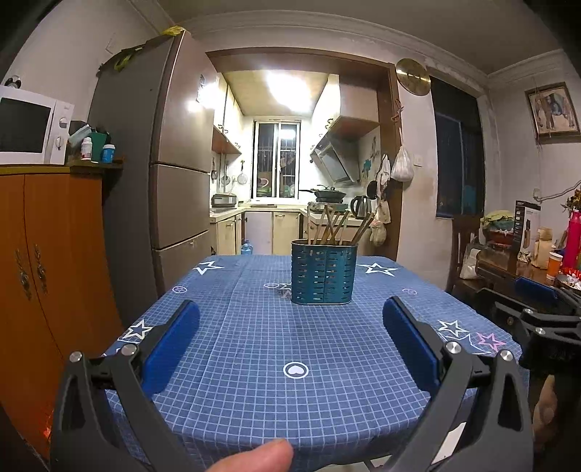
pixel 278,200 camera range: 3592 millimeters
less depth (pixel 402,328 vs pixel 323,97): pixel 402,328
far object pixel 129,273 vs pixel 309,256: pixel 129,273
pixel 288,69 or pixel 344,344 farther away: pixel 288,69
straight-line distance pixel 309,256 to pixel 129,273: 842 millimeters
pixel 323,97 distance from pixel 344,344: 2632 millimeters
